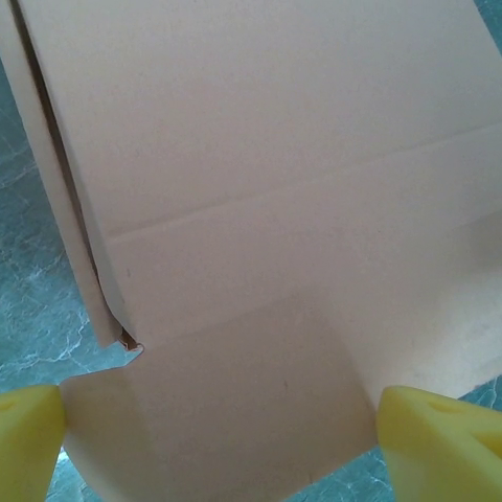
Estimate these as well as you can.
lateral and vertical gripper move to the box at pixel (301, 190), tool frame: right: 0.020 meters, up: 0.042 meters
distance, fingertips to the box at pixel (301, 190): 0.054 meters
